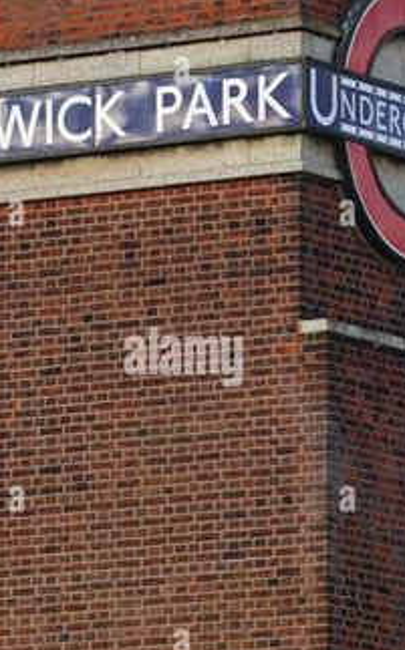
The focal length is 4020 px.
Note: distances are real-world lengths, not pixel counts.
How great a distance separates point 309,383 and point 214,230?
1737 mm

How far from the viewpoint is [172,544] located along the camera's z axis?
35.7 meters

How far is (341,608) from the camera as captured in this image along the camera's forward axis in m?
35.1

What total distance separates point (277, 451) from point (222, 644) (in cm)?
177

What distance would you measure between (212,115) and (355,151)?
4.53 ft

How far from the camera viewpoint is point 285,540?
1385 inches

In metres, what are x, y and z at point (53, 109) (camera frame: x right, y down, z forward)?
(-1.38, -1.99, 37.14)

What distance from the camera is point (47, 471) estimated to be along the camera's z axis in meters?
36.4

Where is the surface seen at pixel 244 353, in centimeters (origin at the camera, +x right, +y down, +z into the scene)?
(38, 25, 3569)

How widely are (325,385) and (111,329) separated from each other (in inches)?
86.2

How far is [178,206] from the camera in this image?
1430 inches

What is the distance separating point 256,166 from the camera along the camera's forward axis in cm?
3604

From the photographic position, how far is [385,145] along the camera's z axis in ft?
122

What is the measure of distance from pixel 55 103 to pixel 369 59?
293cm

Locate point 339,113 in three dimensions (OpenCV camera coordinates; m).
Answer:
(1.24, -1.91, 36.43)

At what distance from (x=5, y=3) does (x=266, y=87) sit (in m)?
3.04

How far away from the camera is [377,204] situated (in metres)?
36.8

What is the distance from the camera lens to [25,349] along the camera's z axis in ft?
121
